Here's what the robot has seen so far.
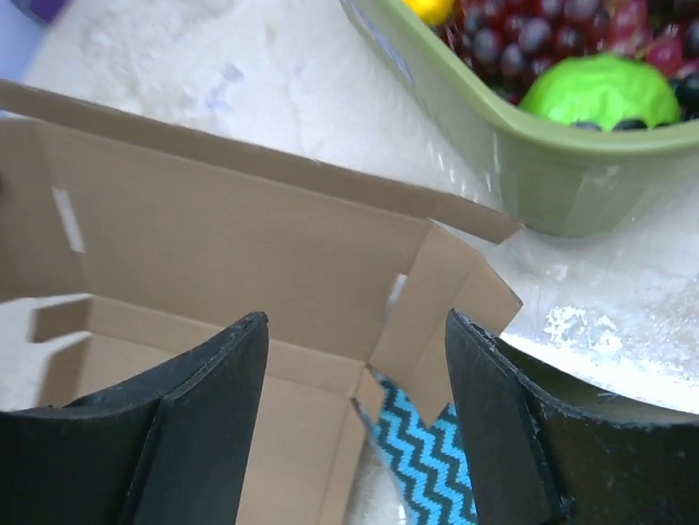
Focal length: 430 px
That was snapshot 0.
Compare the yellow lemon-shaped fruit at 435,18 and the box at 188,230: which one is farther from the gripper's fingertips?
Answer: The yellow lemon-shaped fruit
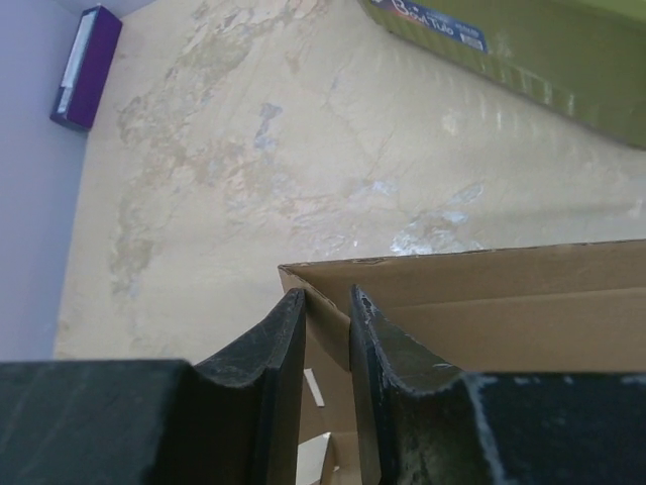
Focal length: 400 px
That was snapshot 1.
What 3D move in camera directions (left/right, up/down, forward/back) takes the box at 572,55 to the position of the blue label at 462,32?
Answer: Left 4.0 cm, then up 4.4 cm, then forward 5.9 cm
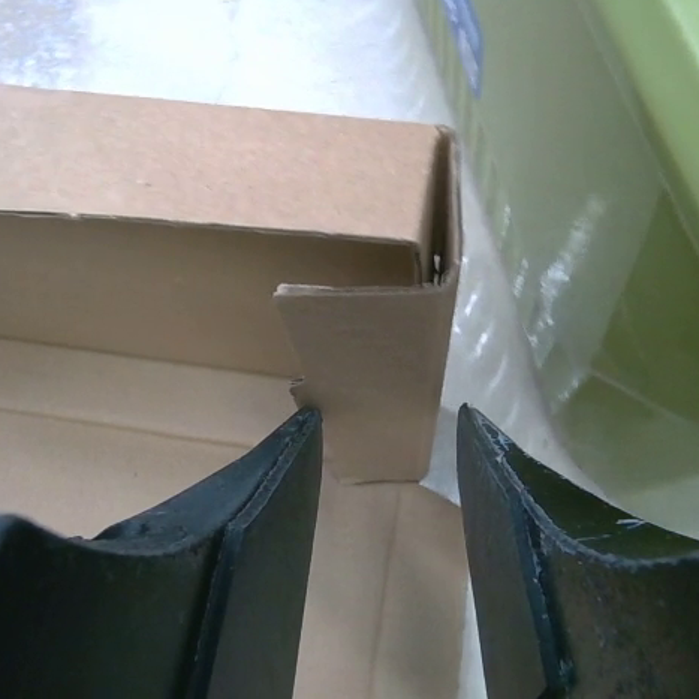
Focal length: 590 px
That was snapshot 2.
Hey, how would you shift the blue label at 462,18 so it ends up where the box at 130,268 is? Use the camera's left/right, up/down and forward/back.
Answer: Left 7.9 cm, then down 8.5 cm, then back 5.4 cm
